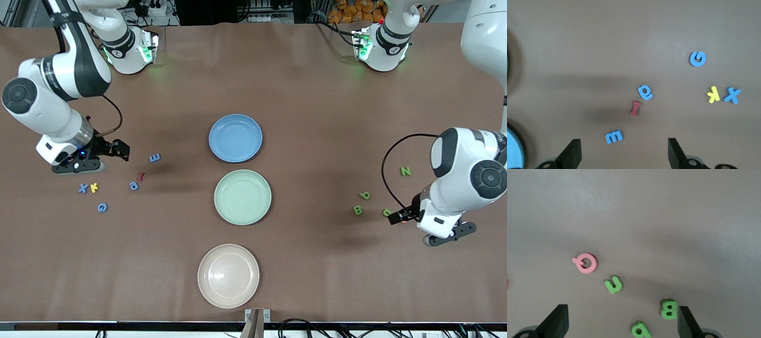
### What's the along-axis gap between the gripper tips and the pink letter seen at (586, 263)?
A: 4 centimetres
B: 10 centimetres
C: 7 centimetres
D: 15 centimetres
D: 15 centimetres

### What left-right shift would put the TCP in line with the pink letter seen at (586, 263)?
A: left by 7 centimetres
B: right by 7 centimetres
A: left by 7 centimetres

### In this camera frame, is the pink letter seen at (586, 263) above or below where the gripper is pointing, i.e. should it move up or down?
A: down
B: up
B: up

